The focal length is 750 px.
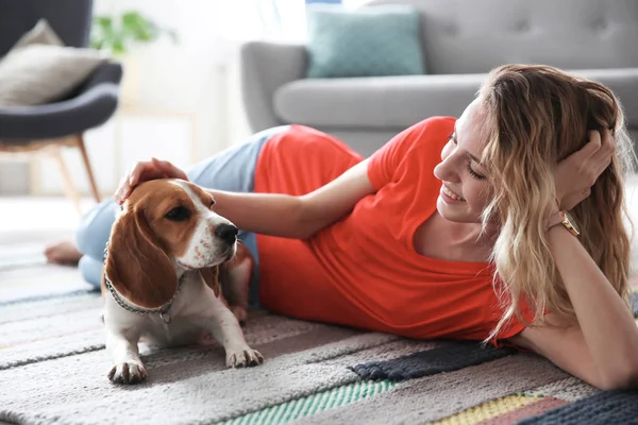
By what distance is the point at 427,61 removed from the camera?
3.98 meters

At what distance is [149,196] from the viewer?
54.9 inches

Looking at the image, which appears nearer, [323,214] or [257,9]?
[323,214]

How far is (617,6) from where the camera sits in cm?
335

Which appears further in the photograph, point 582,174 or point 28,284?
point 28,284

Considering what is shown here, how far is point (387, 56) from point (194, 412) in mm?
2812

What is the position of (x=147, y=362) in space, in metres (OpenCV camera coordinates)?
(-0.33, 0.29, 1.45)

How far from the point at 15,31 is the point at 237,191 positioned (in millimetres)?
2391

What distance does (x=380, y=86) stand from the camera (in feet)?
10.5

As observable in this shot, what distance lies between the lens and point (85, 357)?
1499 millimetres

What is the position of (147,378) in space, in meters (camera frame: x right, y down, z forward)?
(-0.30, 0.29, 1.33)

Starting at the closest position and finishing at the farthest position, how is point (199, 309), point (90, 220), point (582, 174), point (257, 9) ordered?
point (582, 174)
point (199, 309)
point (90, 220)
point (257, 9)

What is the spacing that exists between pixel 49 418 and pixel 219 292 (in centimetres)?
54

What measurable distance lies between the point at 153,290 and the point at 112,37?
3.97 metres

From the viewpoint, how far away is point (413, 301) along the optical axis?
1535 millimetres

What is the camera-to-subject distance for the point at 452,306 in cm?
150

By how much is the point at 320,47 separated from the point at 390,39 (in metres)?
0.35

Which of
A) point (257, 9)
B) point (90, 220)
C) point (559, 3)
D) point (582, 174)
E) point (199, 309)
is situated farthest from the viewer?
point (257, 9)

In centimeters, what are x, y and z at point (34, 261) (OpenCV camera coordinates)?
(-101, 18, 267)

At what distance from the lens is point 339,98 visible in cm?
332

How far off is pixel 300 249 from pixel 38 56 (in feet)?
7.40

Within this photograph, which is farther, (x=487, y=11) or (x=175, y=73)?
(x=175, y=73)

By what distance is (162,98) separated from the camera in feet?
18.1
